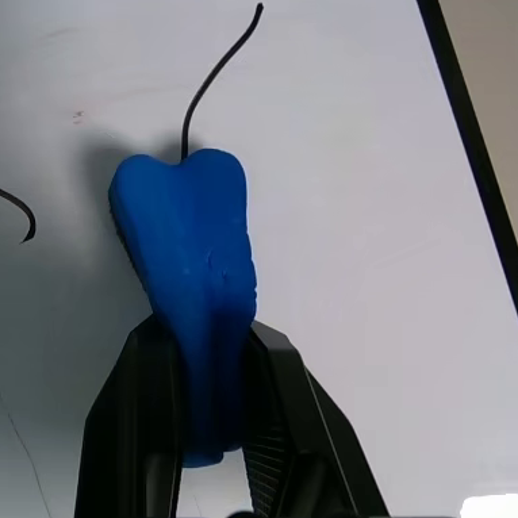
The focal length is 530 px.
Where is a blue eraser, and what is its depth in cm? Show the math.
Position in the image: (180, 215)
Endpoints: (175, 166), (206, 464)
Span in the image = √((206 - 175)² + (464 - 166)²) = 300 px
Physical span ≈ 6.9 cm
Distance from the camera = focal length × physical span / span in the image = 530 × 6.9 / 300 = 12.2 cm
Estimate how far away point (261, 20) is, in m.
0.172
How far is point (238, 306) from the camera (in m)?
0.122
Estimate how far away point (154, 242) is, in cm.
12.0
